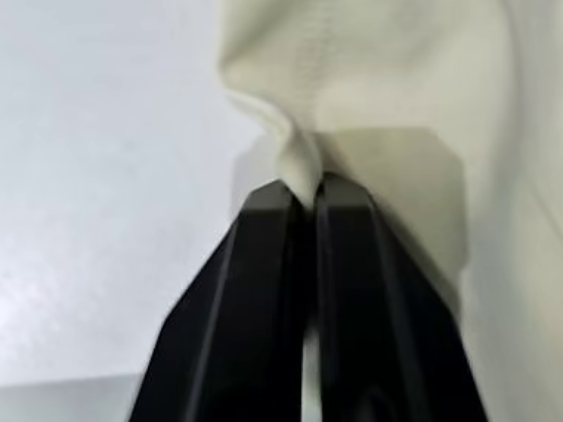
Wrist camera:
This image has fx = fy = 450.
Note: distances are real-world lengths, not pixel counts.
Point x=350, y=24 and point x=93, y=253 sit about 7.3 cm from each other.
Looking through the camera, point x=265, y=12 is about 9.1 cm away.
Point x=186, y=168 appears at a camera distance of 10.1 cm.
The distance between the camera and point x=62, y=37 comes out to 10.3 cm.
The z-distance from the camera to point x=157, y=194 is 10.2 cm.
